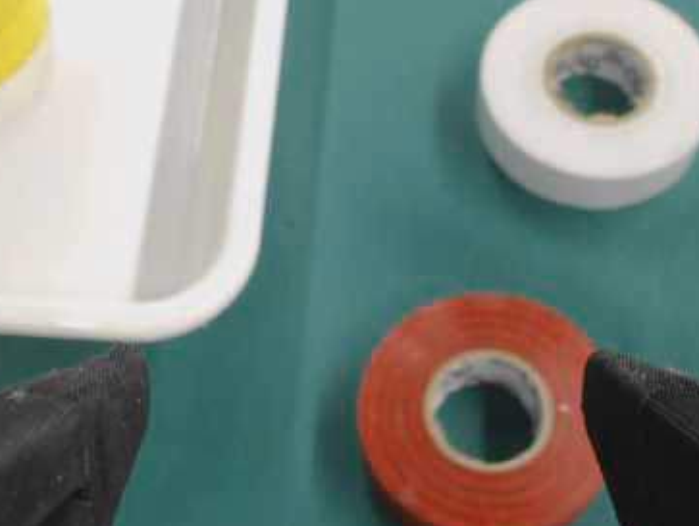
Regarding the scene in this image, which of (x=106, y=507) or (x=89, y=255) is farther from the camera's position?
(x=89, y=255)

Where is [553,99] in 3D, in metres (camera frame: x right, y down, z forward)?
(0.066, -0.053, 0.398)

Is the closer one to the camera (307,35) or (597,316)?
(597,316)

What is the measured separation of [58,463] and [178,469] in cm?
23.3

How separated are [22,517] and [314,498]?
24.0 cm

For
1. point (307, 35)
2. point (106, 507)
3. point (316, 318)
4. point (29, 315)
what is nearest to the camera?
point (106, 507)

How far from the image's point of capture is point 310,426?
36.3 cm

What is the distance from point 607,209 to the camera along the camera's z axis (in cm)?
39.5

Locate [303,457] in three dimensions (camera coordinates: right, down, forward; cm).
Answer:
(-1.4, 5.7, 35.9)

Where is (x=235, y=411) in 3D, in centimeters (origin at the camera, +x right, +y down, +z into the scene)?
(-3.4, 4.4, 36.5)

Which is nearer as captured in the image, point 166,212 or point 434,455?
point 434,455

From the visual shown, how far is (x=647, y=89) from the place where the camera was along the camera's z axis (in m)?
0.402

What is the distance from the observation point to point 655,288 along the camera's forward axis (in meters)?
0.386

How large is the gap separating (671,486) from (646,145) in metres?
0.270

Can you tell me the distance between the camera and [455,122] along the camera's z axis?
0.415 metres

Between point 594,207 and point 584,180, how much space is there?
14 millimetres

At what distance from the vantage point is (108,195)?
0.398 meters

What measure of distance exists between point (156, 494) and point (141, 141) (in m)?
0.121

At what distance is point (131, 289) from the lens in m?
0.382

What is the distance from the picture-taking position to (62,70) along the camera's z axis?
421 millimetres

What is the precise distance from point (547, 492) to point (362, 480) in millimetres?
55

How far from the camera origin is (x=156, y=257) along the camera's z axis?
1.272ft

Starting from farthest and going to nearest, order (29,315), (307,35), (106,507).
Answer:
(307,35) > (29,315) > (106,507)
